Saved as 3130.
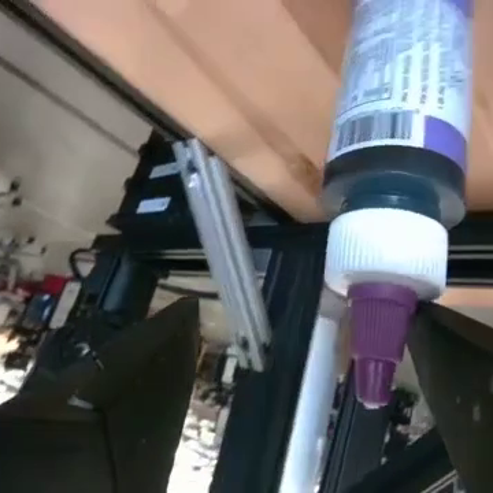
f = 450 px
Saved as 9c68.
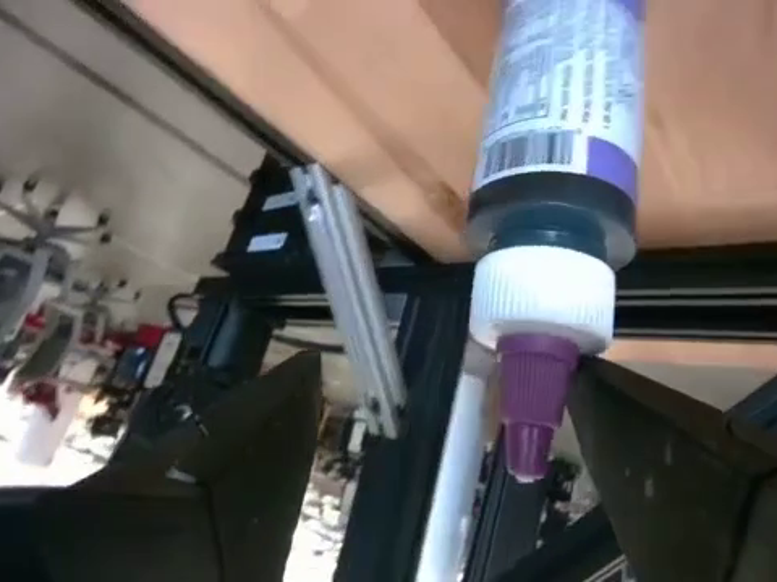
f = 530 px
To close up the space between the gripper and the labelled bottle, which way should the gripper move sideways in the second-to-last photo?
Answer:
right
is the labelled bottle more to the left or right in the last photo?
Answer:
right
